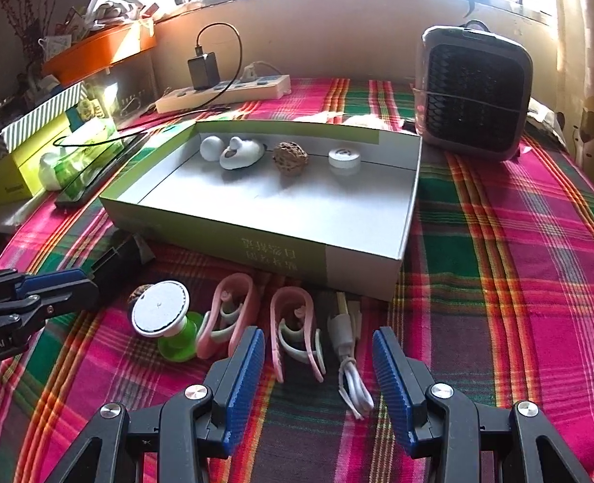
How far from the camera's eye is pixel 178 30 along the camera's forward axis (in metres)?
0.521

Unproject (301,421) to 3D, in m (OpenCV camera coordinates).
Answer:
(0.001, 0.081, 0.118)

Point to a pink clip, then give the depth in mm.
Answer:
(294,336), 139 mm

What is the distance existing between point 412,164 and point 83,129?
46.6 cm

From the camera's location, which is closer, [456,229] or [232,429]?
[232,429]

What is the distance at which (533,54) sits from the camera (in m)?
0.362

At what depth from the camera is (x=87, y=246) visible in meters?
0.231

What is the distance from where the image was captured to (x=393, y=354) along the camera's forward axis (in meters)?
0.090

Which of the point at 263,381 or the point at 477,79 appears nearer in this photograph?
the point at 263,381

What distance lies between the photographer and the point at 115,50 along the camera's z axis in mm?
417

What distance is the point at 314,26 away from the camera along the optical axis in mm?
478

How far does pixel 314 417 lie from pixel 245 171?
8.57 inches

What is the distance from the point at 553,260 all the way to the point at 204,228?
0.247 metres

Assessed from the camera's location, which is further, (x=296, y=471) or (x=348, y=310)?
(x=348, y=310)

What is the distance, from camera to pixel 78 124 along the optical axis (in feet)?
1.698

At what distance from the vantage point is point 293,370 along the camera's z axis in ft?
0.450

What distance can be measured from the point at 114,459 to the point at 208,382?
40 millimetres

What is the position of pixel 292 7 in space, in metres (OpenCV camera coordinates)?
(-0.017, -0.465, 0.459)

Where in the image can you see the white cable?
(352, 370)
